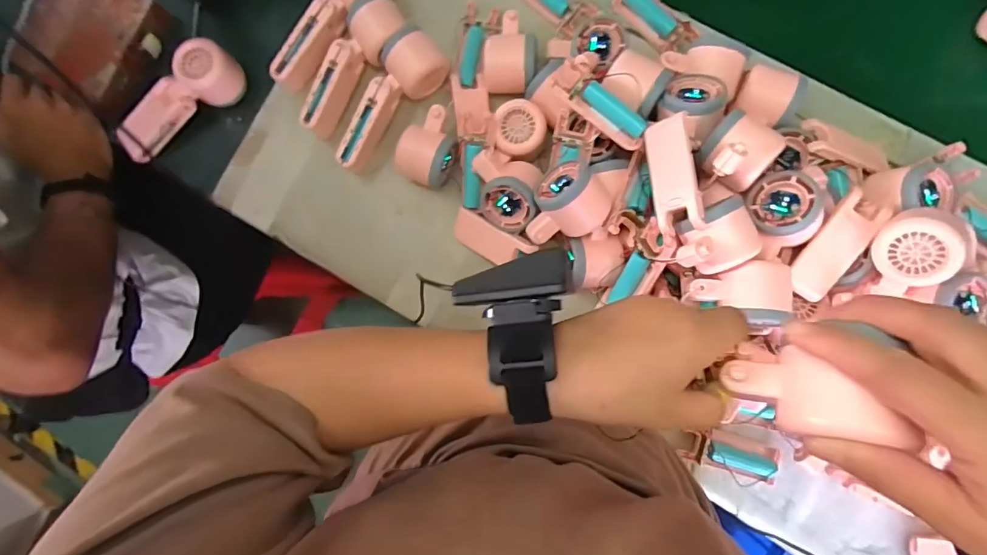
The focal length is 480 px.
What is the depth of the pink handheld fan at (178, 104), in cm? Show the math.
Opposite edges: (116, 134), (233, 57)
True span ~ 16.1 cm
Span in the image = sqrt((233 - 116)**2 + (134 - 57)**2) = 140 px
Distance from the camera = focal length * true span / span in the image = 480 * 16.1 / 140 = 55.2 cm
